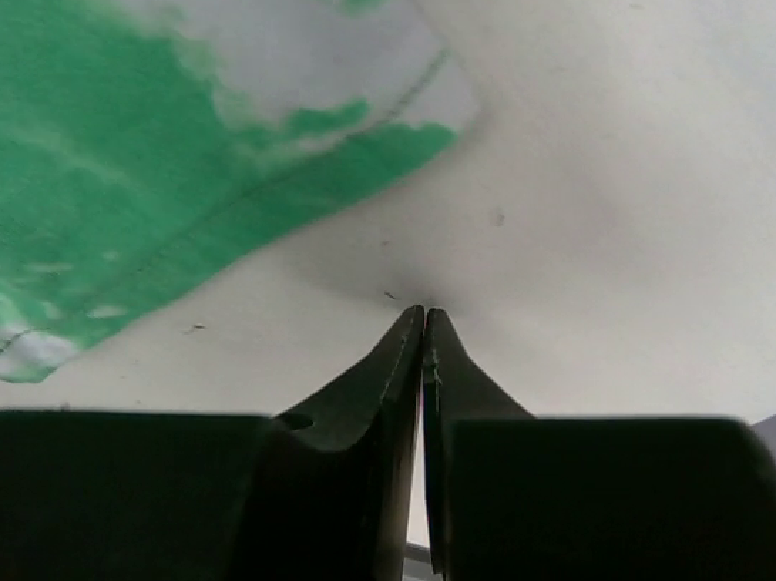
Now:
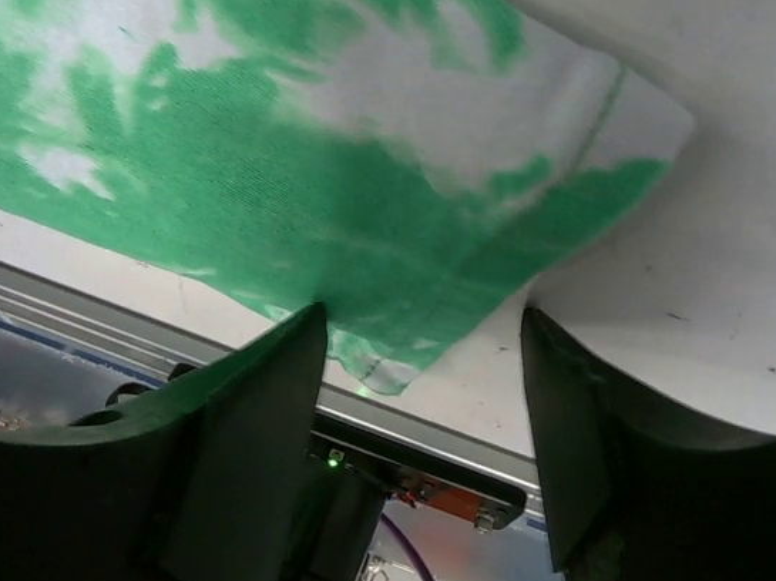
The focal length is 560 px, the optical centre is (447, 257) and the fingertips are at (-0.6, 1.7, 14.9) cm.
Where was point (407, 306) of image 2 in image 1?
[109, 256]
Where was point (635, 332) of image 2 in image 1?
[348, 310]
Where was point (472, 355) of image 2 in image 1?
[150, 336]
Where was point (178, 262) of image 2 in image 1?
out of view
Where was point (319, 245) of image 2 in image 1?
[21, 150]
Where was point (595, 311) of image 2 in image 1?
[326, 280]
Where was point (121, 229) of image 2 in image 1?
out of view
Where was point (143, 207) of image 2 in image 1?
out of view
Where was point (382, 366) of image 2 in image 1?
[23, 342]
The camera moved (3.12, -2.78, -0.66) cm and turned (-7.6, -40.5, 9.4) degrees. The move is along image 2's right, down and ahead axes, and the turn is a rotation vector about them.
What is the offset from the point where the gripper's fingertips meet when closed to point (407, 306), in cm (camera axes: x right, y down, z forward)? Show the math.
Same point in image 1: (109, 256)
Lens distortion: small
Corrected for the turn = (109, 256) rotated by (7.6, 40.5, -9.4) degrees = (536, 201)
Parallax in x = 536 - 407 = 129 px
Pixels from centre = 536 - 447 = 89 px
Depth = (focal length * move right - pixels from centre * move ahead) / parallax = (560 * 3.12 - 89 * (-0.66)) / 129 = (1747.2 - (-58.74)) / 129 = 1805.94 / 129 = 14.0 cm
Right of the camera = (x - centre x) * depth / focal length = (407 - 447) * 14.0 / 560 = -1.0 cm
Down from the camera = (y - centre y) * depth / focal length = (306 - 257) * 14.0 / 560 = 1.2 cm
From the fingertips = (right, down, depth) - fingertips = (-1.0, 1.2, 14.0) - (-0.6, 1.7, 14.9) = (-0.4, -0.5, -0.9) cm
Between the fingers? yes
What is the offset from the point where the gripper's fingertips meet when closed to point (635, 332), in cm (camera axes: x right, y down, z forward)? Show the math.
Same point in image 1: (348, 310)
Lens distortion: small
Corrected for the turn = (348, 310) rotated by (7.6, 40.5, -9.4) degrees = (780, 215)
Parallax in x = 780 - 635 = 145 px
Pixels from centre = 780 - 447 = 333 px
Depth = (focal length * move right - pixels from centre * move ahead) / parallax = (560 * 3.12 - 333 * (-0.66)) / 145 = (1747.2 - (-219.78)) / 145 = 1966.98 / 145 = 13.6 cm
Right of the camera = (x - centre x) * depth / focal length = (635 - 447) * 13.6 / 560 = 4.6 cm
Down from the camera = (y - centre y) * depth / focal length = (332 - 257) * 13.6 / 560 = 1.8 cm
From the fingertips = (right, down, depth) - fingertips = (4.6, 1.8, 13.6) - (-0.6, 1.7, 14.9) = (5.2, 0.1, -1.3) cm
Between the fingers? no
